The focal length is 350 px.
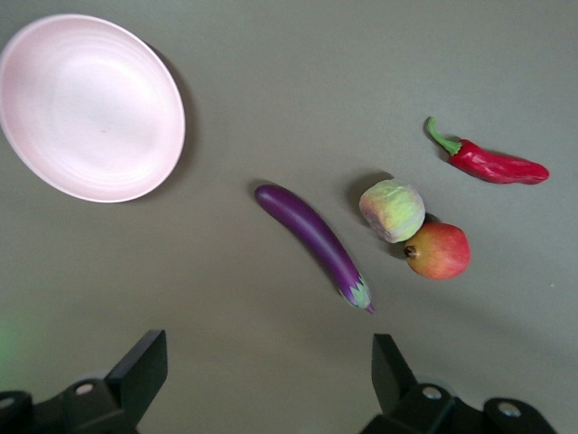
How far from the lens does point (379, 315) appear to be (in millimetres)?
519

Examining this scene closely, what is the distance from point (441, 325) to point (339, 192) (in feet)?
0.88

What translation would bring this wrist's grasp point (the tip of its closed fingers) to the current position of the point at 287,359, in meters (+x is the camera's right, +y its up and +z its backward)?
(0.004, -0.153, -0.379)

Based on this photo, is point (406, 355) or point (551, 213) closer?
point (551, 213)

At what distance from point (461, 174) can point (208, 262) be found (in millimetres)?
355

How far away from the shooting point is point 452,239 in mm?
402

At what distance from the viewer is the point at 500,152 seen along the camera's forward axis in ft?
1.45

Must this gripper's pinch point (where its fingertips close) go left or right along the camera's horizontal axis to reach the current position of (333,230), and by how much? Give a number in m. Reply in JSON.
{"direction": "right", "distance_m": 0.066}

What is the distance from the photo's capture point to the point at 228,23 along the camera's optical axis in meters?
0.38

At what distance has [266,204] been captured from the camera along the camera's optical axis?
41.9 cm

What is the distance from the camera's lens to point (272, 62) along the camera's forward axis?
39.3cm

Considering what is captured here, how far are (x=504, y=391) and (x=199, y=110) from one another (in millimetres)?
648

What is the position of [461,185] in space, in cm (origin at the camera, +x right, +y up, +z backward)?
(22.1, 4.6, -45.5)

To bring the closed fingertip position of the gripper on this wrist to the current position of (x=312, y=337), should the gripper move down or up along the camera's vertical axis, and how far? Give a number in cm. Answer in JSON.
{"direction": "down", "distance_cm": 11.5}

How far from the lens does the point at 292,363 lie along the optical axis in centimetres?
54.5

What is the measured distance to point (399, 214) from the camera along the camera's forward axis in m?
0.39

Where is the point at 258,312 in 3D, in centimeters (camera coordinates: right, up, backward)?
(-4.8, -13.3, -51.1)

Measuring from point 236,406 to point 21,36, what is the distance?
1.866 feet

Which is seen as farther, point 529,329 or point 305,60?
point 529,329

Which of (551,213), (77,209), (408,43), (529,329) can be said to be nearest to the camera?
(408,43)

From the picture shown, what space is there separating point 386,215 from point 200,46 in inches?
10.89

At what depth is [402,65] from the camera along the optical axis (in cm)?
40.0

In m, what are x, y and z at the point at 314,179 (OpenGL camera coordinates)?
(0.029, 0.052, -0.444)

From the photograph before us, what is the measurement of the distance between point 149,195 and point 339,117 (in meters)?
0.25

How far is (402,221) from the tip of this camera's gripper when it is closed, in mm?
266

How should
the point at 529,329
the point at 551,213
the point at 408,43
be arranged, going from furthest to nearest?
the point at 529,329
the point at 551,213
the point at 408,43

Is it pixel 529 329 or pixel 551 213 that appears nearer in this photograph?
pixel 551 213
